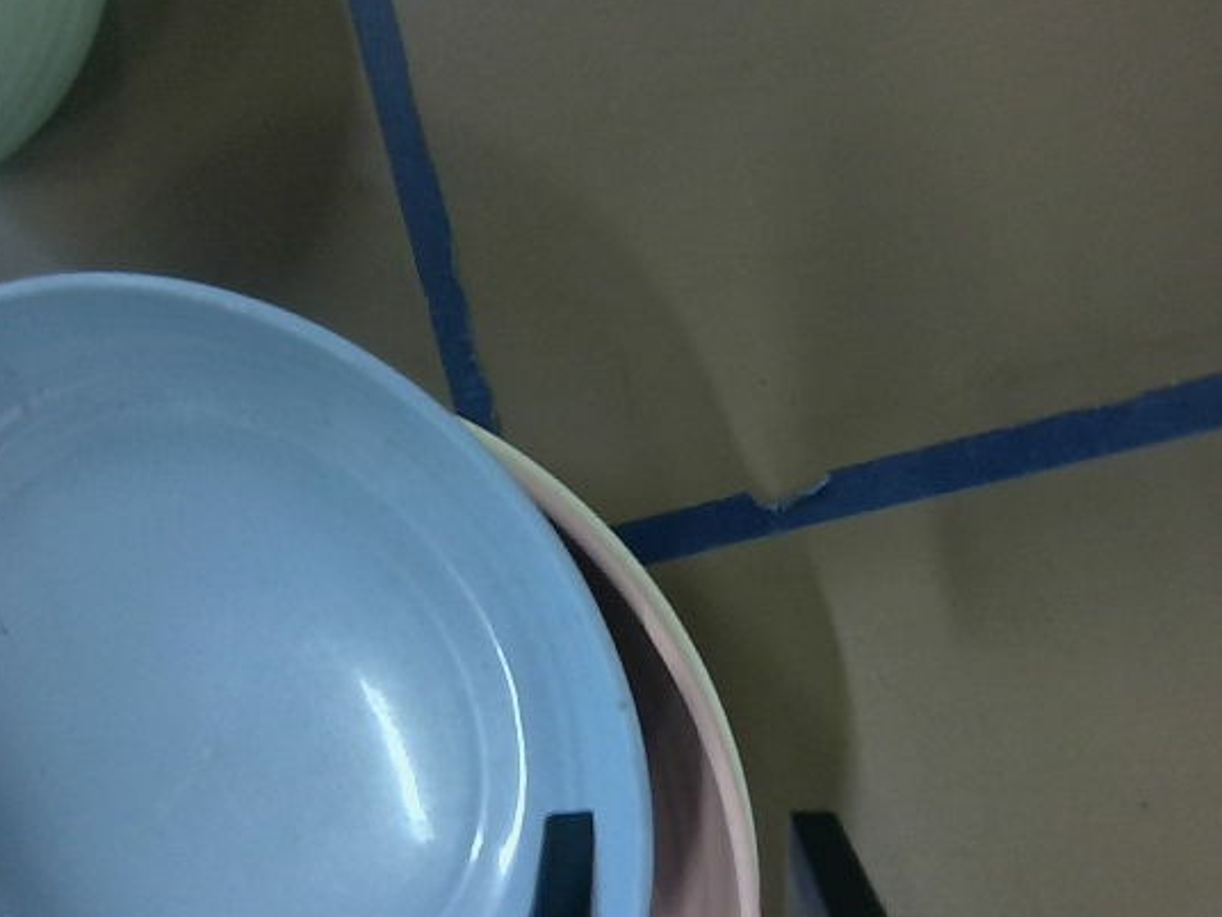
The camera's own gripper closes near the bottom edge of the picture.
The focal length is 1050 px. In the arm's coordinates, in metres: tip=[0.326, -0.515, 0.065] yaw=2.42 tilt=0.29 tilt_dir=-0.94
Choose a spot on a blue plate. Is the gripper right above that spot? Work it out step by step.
Blue plate: at (249, 678)
Spot straight below the gripper: (732, 811)
Offset right in the image ≈ -0.106 m
Offset up in the image ≈ 0.019 m
Image right, in the arm's axes = (cos(yaw), sin(yaw)) = (cos(2.42), sin(2.42)) = (-0.751, 0.661)
Image up, in the arm's axes = (-sin(yaw), cos(yaw)) = (-0.661, -0.751)
Move = offset right × image right + offset up × image up = -0.106 × (-0.751, 0.661) + 0.019 × (-0.661, -0.751) = (0.067, -0.084) m
Target = tip + move = (0.326, -0.515) + (0.067, -0.084) = (0.393, -0.599) m
Length of the move = √(0.067² + (-0.084)²) = 0.107 m
Lined up (within 0.02 m)? 0.107 ≥ 0.02, so no
